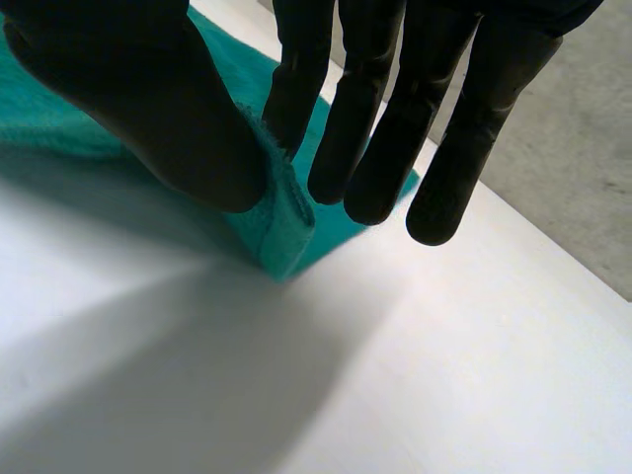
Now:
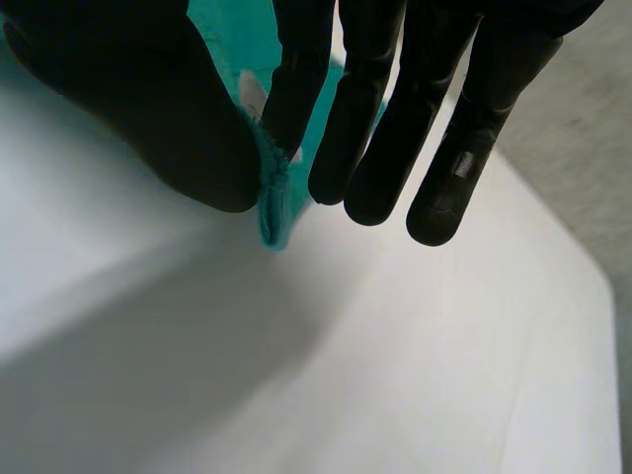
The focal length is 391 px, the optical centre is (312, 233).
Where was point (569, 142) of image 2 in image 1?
[608, 207]
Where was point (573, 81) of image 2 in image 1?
[599, 146]
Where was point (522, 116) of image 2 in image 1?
[552, 184]
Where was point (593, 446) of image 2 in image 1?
out of view
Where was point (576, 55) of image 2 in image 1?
[597, 122]
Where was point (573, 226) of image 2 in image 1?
[631, 294]
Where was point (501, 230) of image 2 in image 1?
[570, 311]
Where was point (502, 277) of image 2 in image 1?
[597, 371]
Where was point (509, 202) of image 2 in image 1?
[563, 277]
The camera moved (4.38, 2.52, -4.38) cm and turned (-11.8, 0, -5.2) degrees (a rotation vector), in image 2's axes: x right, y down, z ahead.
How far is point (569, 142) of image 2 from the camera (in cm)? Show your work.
Same point in image 1: (608, 207)
Lens distortion: small
Corrected for the turn = (608, 207) rotated by (11.8, 0, 5.2) degrees = (621, 152)
Shift in x = 621 − 569 = 52 px
Pixels from centre = 621 − 312 = 309 px
Depth = (focal length × move right − pixels from centre × move ahead) ÷ shift = (391 × 4.38 − 309 × (-4.38)) ÷ 52 = (1712.58 − (-1353.42)) ÷ 52 = 3066 ÷ 52 = 59.0 cm
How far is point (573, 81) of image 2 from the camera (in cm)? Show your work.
Same point in image 1: (599, 146)
Lens distortion: small
Corrected for the turn = (599, 146) rotated by (11.8, 0, 5.2) degrees = (628, 85)
Shift in x = 628 − 573 = 55 px
Pixels from centre = 628 − 312 = 316 px
Depth = (focal length × move right − pixels from centre × move ahead) ÷ shift = (391 × 4.38 − 316 × (-4.38)) ÷ 55 = (1712.58 − (-1384.08)) ÷ 55 = 3096.66 ÷ 55 = 56.3 cm
